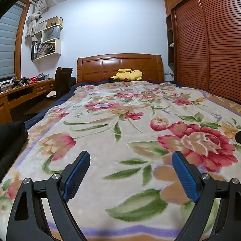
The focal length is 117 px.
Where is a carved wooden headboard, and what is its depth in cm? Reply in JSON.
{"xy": [119, 66], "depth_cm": 168.9}
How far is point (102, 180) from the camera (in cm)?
20.6
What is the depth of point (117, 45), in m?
1.609
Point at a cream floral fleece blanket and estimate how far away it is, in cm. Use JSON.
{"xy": [114, 127], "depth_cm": 42.2}
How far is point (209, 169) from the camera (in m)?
0.205
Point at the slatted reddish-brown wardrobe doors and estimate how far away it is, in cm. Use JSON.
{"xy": [219, 52], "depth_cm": 69.8}
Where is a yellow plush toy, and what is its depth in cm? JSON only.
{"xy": [127, 74], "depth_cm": 157.6}
